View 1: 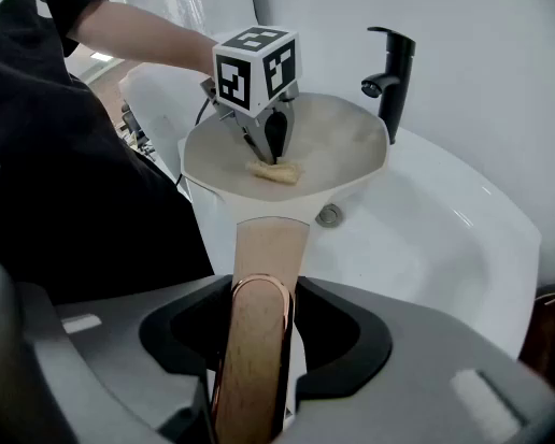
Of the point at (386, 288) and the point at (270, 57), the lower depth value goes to the point at (270, 57).
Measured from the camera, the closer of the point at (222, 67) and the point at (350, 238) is the point at (222, 67).
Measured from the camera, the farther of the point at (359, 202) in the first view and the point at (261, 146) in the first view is the point at (359, 202) in the first view.
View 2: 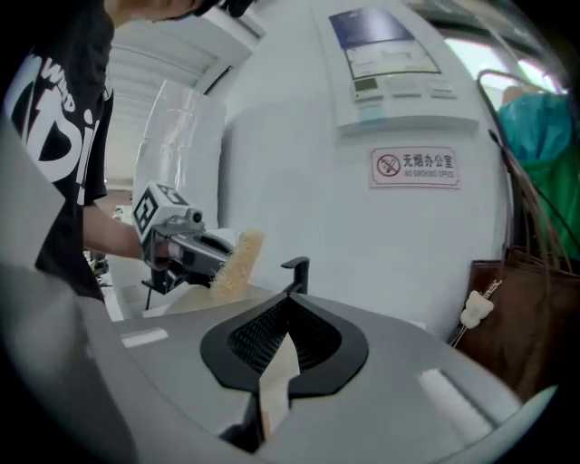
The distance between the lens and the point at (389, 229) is 31.6cm.
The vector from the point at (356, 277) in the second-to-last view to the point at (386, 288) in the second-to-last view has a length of 5.2cm.
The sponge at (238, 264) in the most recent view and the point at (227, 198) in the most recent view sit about 62.2cm from each other.
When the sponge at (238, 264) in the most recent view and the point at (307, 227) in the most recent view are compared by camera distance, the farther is the point at (307, 227) in the most recent view.
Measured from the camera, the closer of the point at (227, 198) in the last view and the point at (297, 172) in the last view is the point at (297, 172) in the last view.
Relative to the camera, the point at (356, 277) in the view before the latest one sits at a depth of 25.3cm.
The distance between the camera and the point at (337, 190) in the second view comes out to 38.8cm.
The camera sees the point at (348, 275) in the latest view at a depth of 37.7cm.
